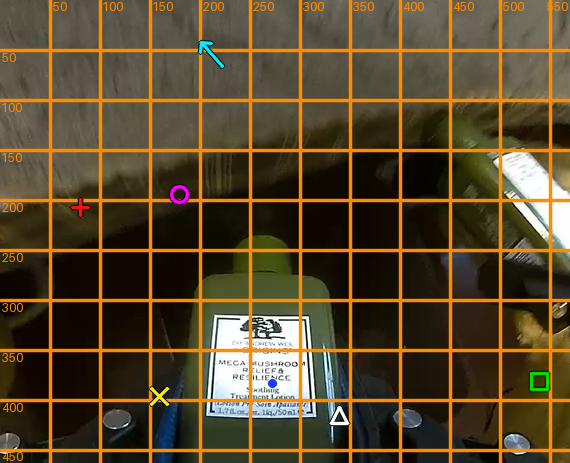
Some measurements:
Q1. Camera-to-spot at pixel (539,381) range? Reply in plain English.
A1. I'd estimate 23.8 centimeters.

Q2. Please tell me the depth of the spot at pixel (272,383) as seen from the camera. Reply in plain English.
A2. Estimated at 8.5 centimeters.

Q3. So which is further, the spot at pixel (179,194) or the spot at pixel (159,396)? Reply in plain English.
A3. The spot at pixel (179,194) lies farther out.

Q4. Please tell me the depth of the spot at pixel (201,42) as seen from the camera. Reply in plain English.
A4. Its depth is about 9.2 centimeters.

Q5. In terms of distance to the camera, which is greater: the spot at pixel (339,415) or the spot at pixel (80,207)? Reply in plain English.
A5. My answer is the spot at pixel (80,207).

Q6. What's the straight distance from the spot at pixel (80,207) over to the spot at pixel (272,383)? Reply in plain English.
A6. roughly 11.7 centimeters

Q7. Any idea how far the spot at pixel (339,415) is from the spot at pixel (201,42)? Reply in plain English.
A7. It comes to 10.1 centimeters.

